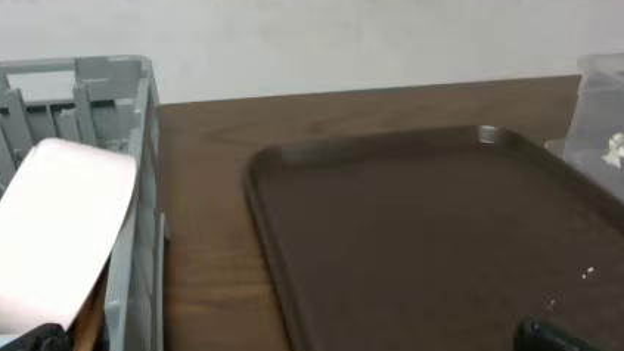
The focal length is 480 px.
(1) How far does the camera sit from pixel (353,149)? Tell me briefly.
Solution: Estimated at 49.4 cm.
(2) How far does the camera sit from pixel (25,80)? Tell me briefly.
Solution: Estimated at 43.8 cm.
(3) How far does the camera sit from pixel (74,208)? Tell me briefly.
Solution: Estimated at 22.8 cm.
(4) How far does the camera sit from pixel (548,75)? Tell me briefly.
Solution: Estimated at 71.0 cm.
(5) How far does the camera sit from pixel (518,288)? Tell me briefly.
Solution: Estimated at 34.1 cm.
